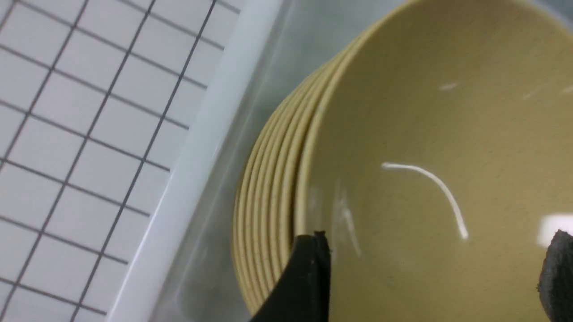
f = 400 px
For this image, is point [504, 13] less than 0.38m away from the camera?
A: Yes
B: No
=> A
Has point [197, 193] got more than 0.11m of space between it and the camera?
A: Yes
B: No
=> A
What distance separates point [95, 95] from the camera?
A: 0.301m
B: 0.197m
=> A
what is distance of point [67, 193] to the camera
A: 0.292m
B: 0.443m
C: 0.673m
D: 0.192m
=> A
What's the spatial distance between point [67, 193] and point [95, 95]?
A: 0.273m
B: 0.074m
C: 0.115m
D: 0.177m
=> B
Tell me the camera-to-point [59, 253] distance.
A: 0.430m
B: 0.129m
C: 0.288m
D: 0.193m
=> C
